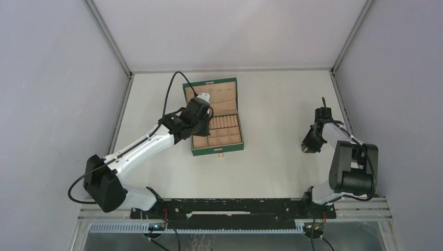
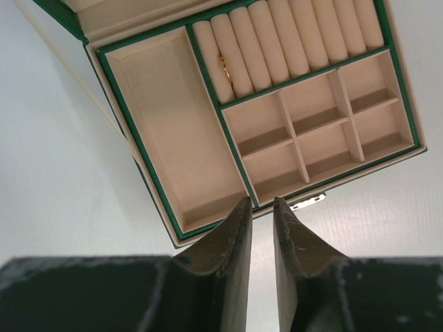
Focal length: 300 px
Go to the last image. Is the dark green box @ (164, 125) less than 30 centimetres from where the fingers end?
Yes.
